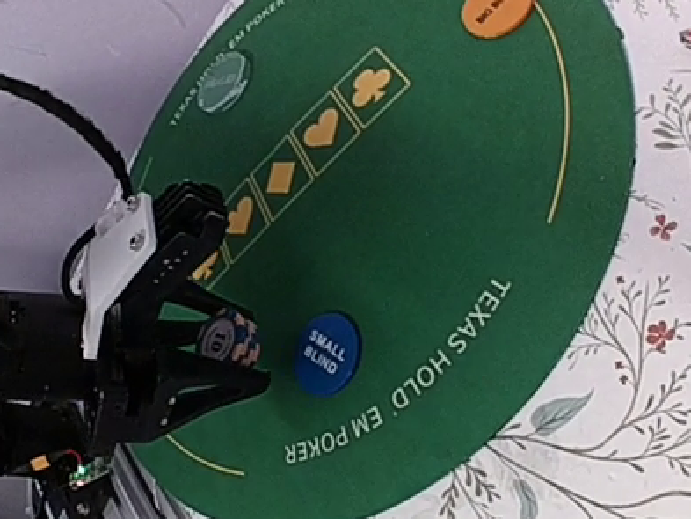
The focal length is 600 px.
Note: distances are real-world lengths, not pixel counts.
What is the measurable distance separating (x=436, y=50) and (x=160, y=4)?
386mm

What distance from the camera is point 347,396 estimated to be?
0.326 meters

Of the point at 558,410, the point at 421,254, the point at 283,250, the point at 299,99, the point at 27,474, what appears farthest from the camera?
the point at 27,474

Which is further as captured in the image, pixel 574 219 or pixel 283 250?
pixel 283 250

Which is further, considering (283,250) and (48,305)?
(283,250)

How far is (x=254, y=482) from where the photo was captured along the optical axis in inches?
13.77

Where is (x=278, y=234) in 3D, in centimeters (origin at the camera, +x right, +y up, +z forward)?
(-4.5, 1.7, 40.6)

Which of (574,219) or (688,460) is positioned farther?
(574,219)

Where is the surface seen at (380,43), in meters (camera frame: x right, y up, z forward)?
(0.025, 0.153, 0.405)

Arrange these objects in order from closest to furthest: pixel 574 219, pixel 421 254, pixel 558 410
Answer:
pixel 558 410, pixel 574 219, pixel 421 254

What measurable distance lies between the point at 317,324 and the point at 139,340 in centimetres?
11.2

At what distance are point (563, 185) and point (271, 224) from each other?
206mm

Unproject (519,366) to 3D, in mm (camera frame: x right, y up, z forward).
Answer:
(81, -49, 269)

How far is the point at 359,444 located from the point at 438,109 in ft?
0.651

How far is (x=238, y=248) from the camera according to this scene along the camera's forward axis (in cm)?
42.9

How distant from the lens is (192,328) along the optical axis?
34.9 centimetres

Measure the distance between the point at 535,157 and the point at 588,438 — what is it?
0.144m

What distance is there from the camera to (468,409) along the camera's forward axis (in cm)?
27.8

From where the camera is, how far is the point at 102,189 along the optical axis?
66.5cm

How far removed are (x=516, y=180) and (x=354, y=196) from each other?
108mm

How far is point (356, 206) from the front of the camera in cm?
36.9

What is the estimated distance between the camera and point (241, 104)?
1.610 ft

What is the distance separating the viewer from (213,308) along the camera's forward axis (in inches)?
13.28
